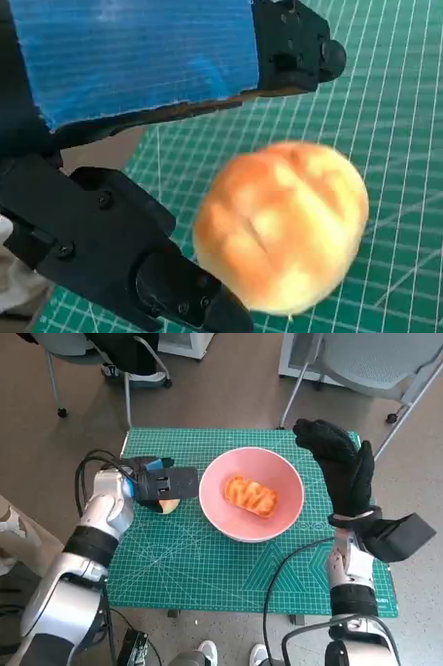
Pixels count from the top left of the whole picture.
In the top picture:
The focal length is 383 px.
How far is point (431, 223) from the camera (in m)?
0.172
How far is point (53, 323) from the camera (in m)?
0.203
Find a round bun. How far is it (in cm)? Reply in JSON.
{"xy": [282, 227], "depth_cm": 14.1}
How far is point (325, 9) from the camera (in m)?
0.287
